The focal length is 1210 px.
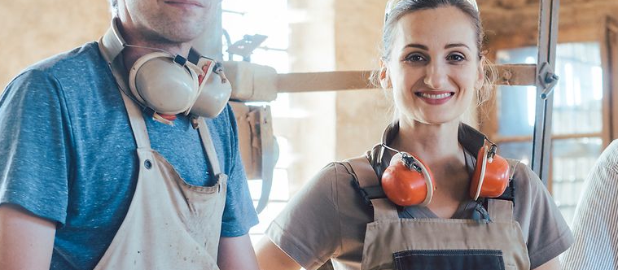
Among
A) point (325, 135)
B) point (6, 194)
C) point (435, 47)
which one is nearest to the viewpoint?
point (6, 194)

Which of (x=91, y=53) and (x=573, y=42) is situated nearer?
(x=91, y=53)

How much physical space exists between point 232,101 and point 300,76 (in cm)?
20

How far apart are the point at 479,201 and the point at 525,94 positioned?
7167 millimetres

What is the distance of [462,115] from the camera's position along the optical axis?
2.54 meters

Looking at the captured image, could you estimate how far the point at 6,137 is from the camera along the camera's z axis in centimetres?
173

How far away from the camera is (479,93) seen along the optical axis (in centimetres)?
278

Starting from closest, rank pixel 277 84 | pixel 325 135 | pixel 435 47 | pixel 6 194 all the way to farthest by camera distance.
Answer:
pixel 6 194
pixel 435 47
pixel 277 84
pixel 325 135

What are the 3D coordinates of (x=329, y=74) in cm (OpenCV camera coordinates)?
(5, -16, 321)

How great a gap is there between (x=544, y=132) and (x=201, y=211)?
1352 mm

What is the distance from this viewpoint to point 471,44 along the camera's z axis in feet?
8.05

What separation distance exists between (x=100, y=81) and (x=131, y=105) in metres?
0.06

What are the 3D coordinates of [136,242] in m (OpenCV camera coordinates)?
(-0.25, 0.16, 1.82)

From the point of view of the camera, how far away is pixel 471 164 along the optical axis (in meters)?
2.52

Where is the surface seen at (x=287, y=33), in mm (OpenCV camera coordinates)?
(-153, -751, 9011)

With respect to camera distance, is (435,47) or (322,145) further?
(322,145)

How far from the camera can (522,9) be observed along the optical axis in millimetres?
9374

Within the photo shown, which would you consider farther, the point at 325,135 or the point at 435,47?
the point at 325,135

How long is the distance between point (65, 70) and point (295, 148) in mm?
7171

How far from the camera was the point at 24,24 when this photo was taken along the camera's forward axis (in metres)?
7.16

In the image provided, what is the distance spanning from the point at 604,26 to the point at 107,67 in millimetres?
7406

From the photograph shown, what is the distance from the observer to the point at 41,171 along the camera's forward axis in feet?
5.68

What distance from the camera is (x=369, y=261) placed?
7.65 ft
